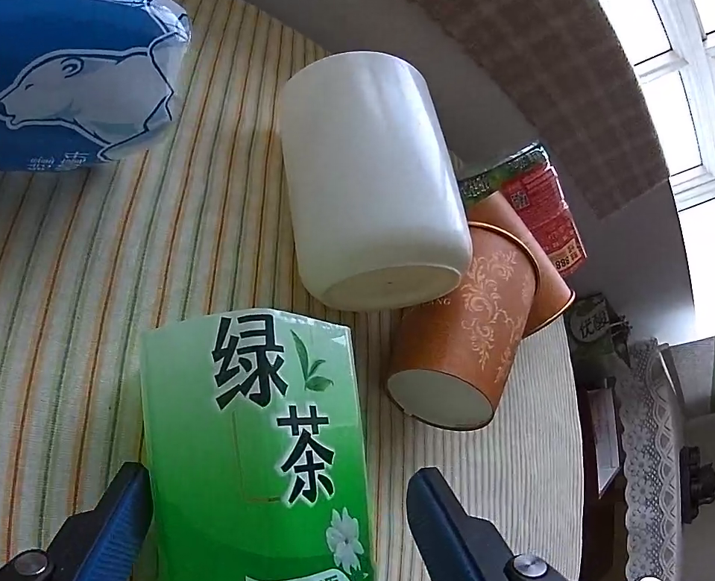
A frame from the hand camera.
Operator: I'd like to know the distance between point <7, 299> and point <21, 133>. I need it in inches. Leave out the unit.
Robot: 1.9
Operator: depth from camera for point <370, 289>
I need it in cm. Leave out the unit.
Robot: 17.9
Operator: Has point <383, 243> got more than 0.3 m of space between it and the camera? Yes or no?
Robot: no
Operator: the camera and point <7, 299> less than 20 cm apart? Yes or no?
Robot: yes
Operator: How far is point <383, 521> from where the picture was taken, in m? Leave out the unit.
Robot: 0.190
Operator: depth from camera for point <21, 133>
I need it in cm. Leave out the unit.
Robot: 8.8
